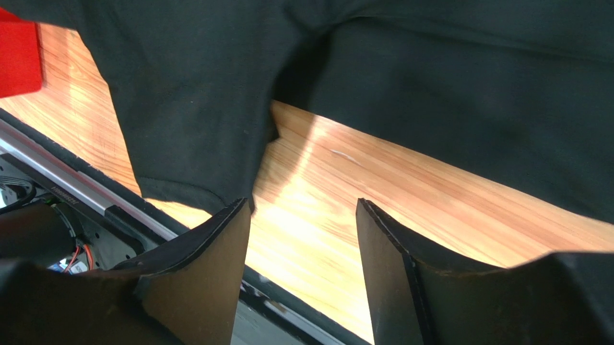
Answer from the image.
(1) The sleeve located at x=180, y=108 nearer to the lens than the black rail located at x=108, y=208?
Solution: Yes
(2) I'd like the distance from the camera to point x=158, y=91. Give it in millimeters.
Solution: Somewhere near 209 millimeters.
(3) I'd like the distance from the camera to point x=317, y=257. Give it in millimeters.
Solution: I'd estimate 207 millimeters.
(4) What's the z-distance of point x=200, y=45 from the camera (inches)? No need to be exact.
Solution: The camera is 7 inches from point x=200, y=45.
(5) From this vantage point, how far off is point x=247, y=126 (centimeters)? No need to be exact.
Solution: Depth: 18 centimeters.
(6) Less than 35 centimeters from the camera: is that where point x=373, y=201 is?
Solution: Yes
